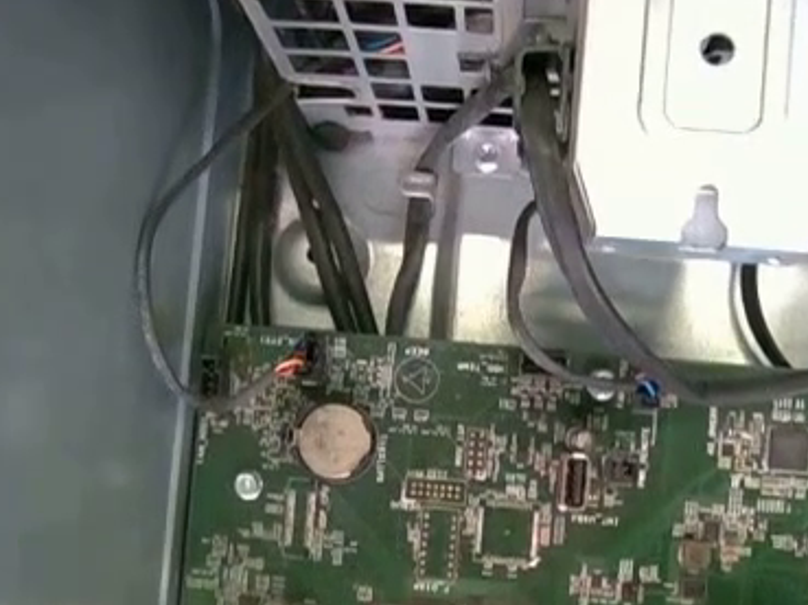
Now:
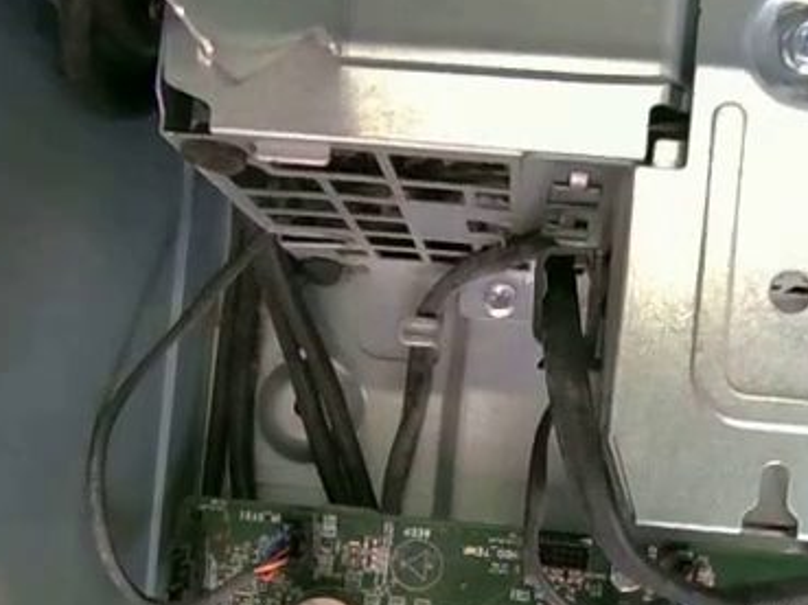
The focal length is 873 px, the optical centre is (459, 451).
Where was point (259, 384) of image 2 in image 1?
[276, 236]
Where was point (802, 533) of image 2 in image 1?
[731, 241]
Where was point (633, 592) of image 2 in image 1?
[608, 400]
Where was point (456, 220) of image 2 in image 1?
[449, 52]
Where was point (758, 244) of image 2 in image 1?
[690, 10]
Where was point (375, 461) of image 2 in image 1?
[379, 303]
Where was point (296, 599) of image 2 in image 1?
[311, 409]
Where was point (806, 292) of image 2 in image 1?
[730, 49]
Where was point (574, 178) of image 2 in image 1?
out of view
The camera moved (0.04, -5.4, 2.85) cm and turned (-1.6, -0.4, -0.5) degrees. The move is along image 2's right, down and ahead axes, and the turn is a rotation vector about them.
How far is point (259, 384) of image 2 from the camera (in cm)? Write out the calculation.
Same point in image 1: (276, 236)
Lens distortion: small
Without the rotation = (276, 236) rotated by (1.6, 0.4, 0.5) degrees = (283, 209)
Shift in y = 209 - 384 = -175 px
Pixels from centre = 209 - 451 = -242 px
Depth = (focal length * move down - pixels from centre * move ahead) / shift = (873 * (-5.4) - (-242) * 2.85) / (-175) = (-4714.2 - (-689.7)) / (-175) = -4024.5 / (-175) = 23.0 cm
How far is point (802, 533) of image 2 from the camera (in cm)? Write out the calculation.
Same point in image 1: (731, 241)
Lens distortion: small
Without the rotation = (731, 241) rotated by (1.6, 0.4, 0.5) degrees = (742, 217)
Shift in y = 217 - 533 = -316 px
Pixels from centre = 217 - 451 = -234 px
Depth = (focal length * move down - pixels from centre * move ahead) / shift = (873 * (-5.4) - (-234) * 2.85) / (-316) = (-4714.2 - (-666.9)) / (-316) = -4047.3 / (-316) = 12.8 cm
